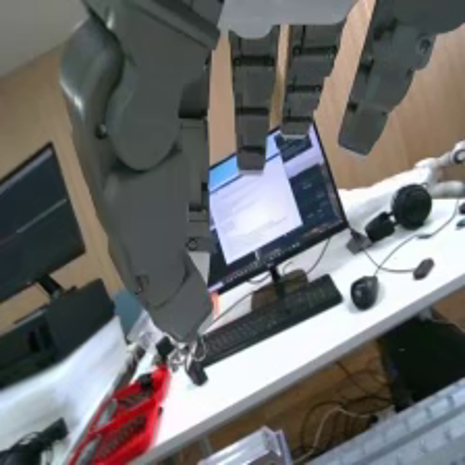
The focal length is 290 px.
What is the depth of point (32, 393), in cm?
84.0
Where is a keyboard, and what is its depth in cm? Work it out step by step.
Pixel: (320, 293)
Edges: (206, 351), (334, 287)
Span in pixels = √((334 − 206)² + (351 − 287)²) = 143 px
Actual span ≈ 39.0 cm
Distance = focal length × actual span ÷ span in pixels = 290 × 39.0 ÷ 143 = 79.1 cm
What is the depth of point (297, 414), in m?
1.662
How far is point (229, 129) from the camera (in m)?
2.653
